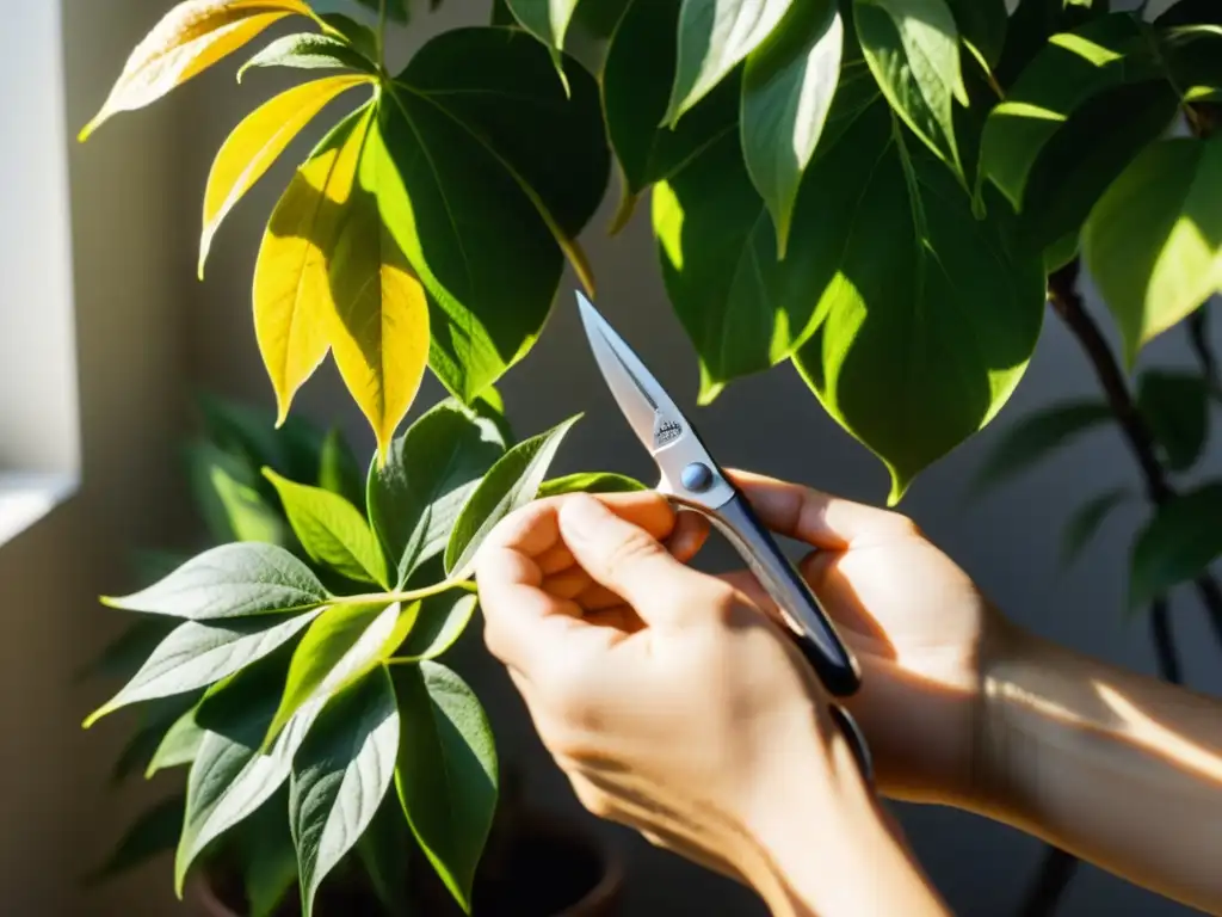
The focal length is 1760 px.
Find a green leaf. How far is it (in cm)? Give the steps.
Position in the image: (492, 190)
Edges: (473, 399), (495, 29)
Apparent size = sqrt((495 - 473)**2 + (399 - 29)**2) = 371 px
Real size ~ 11.2 cm
Depth = focal length * real size / apparent size = 1760 * 11.2 / 371 = 53.1 cm
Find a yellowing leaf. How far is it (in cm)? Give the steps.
Position in the image: (377, 306)
Edges: (370, 128), (383, 462)
Apparent size = sqrt((383 - 370)**2 + (462 - 128)**2) = 334 px
Real size ~ 9.6 cm
Depth = focal length * real size / apparent size = 1760 * 9.6 / 334 = 50.6 cm
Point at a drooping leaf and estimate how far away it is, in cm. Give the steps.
Position in the image: (914, 307)
Edges: (884, 109), (936, 457)
Apparent size = sqrt((936 - 884)**2 + (457 - 109)**2) = 352 px
Real size ~ 10.3 cm
Depth = focal length * real size / apparent size = 1760 * 10.3 / 352 = 51.5 cm
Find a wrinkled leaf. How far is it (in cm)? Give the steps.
Position in the image: (204, 657)
Edges: (85, 720), (314, 610)
Apparent size = sqrt((314 - 85)**2 + (720 - 610)**2) = 254 px
Real size ~ 8.0 cm
Depth = focal length * real size / apparent size = 1760 * 8.0 / 254 = 55.4 cm
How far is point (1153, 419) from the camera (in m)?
0.682
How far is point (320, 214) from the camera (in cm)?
51.1
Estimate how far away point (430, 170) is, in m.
0.524
